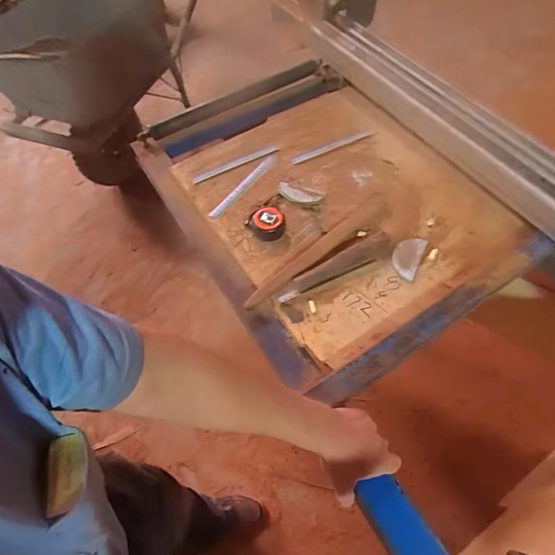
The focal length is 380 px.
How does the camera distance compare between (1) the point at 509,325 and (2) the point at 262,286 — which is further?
(1) the point at 509,325

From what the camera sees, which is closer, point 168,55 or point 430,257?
point 430,257

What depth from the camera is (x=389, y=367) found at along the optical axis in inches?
21.82

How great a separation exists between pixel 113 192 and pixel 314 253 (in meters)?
1.369

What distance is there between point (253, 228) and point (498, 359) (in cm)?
110.8

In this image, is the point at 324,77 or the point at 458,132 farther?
the point at 324,77

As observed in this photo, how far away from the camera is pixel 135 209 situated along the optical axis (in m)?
1.717

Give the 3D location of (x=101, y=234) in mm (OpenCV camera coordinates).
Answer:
(-818, -200, 1763)

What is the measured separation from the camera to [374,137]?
82.1cm

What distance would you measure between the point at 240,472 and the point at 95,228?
1.258 m

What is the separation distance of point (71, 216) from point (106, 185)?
264mm

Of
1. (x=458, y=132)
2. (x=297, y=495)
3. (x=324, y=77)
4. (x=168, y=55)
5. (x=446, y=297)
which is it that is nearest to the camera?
(x=446, y=297)

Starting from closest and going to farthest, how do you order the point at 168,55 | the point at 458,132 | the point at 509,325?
the point at 458,132 < the point at 509,325 < the point at 168,55

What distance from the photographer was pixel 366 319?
24.19 inches

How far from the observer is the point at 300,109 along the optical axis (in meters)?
0.922

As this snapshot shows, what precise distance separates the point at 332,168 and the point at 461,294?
360 mm

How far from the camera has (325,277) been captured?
64.7cm

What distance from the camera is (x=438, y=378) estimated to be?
1.330 m

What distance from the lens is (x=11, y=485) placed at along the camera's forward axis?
0.782 ft

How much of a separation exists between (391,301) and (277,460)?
83.2cm

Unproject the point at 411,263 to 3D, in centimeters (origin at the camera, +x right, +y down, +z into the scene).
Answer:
(23.3, -2.4, 65.9)

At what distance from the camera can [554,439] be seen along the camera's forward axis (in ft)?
3.926

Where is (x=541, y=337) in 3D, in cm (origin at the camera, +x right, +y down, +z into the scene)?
(87.8, 20.1, 126.5)
